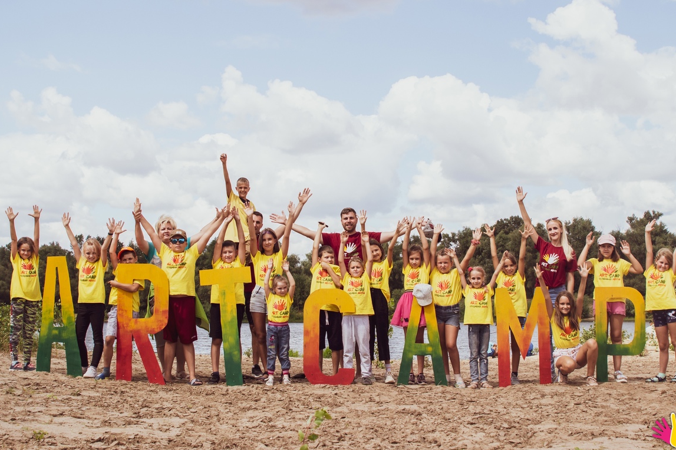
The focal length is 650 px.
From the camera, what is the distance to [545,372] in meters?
9.12

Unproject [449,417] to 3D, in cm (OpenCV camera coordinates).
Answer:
(117, 201, 682)

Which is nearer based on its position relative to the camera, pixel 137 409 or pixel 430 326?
pixel 137 409

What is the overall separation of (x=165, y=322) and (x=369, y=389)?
2.87m

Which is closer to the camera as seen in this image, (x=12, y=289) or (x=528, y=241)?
(x=12, y=289)

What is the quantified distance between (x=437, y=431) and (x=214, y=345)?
4216mm

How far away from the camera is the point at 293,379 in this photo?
983cm

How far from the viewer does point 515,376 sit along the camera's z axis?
9448 millimetres

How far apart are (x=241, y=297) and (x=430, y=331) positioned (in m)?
2.70

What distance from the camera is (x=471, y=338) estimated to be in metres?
9.06

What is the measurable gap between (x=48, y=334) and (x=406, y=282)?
204 inches

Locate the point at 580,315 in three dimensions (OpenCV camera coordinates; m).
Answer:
(3.47, 1.29, 9.26)

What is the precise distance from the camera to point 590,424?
6.46 m

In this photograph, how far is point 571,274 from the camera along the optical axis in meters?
9.38

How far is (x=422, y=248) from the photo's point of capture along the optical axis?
9.51 metres

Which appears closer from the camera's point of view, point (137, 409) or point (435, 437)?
point (435, 437)

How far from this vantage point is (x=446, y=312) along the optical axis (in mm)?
9100

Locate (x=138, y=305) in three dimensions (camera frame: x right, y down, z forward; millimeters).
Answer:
(-2877, 1163, 9513)

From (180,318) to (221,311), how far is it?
22.3 inches

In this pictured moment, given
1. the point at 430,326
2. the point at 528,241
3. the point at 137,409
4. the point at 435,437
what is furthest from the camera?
the point at 528,241

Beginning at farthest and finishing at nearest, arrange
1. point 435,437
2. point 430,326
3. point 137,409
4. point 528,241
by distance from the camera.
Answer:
point 528,241, point 430,326, point 137,409, point 435,437

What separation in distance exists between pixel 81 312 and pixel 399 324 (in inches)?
177

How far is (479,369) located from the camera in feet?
30.2
